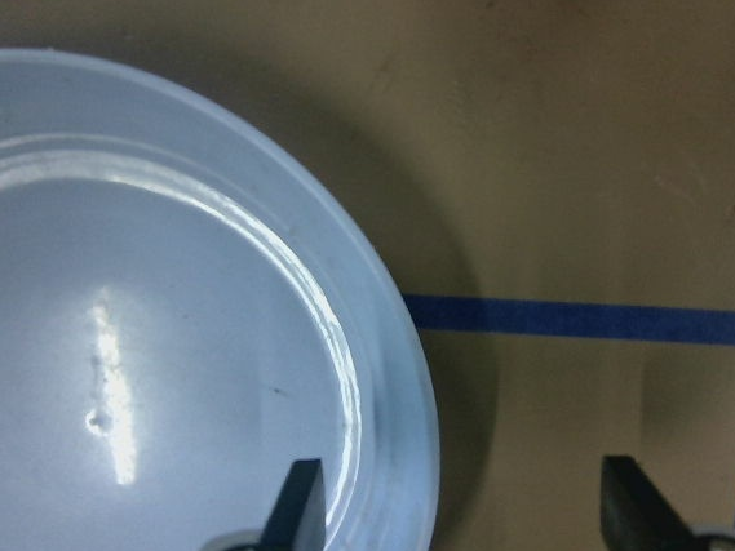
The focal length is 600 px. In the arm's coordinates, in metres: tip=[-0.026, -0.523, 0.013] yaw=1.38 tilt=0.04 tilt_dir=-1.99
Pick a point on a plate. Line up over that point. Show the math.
Plate: pixel (208, 330)
Going straight down, the gripper lands at: (458, 459)
Gap right in the image ≈ -0.069 m
Gap up in the image ≈ 0.040 m
Image right, in the arm's axes = (cos(yaw), sin(yaw)) = (cos(1.38), sin(1.38)) = (0.190, 0.982)
Image up, in the arm's axes = (-sin(yaw), cos(yaw)) = (-0.982, 0.190)
Move = gap right × image right + gap up × image up = -0.069 × (0.190, 0.982) + 0.040 × (-0.982, 0.190) = (-0.052, -0.060) m
New position = tip + move = (-0.026, -0.523) + (-0.052, -0.060) = (-0.078, -0.583) m
Length of the move = √((-0.052)² + (-0.060)²) = 0.079 m
Lined up before moving (within 0.02 m)? 0.079 ≥ 0.02, so no
